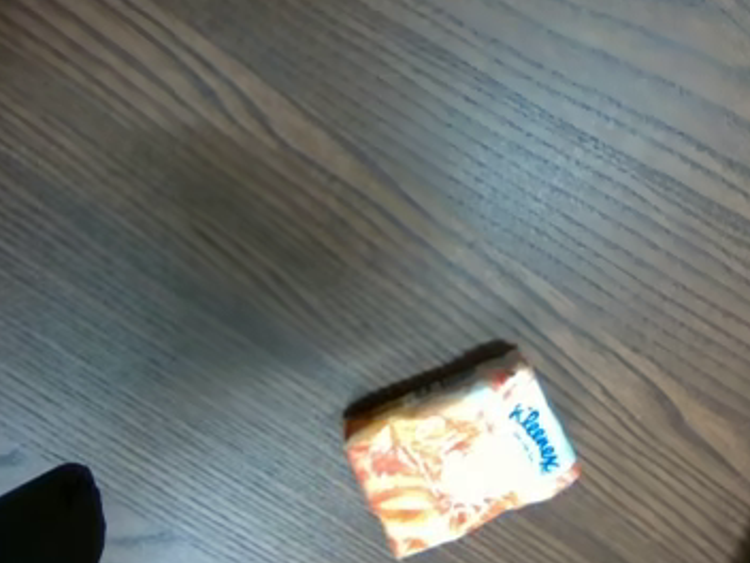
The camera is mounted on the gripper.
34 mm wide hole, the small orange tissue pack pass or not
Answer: no
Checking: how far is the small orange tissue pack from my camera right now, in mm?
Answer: 247 mm
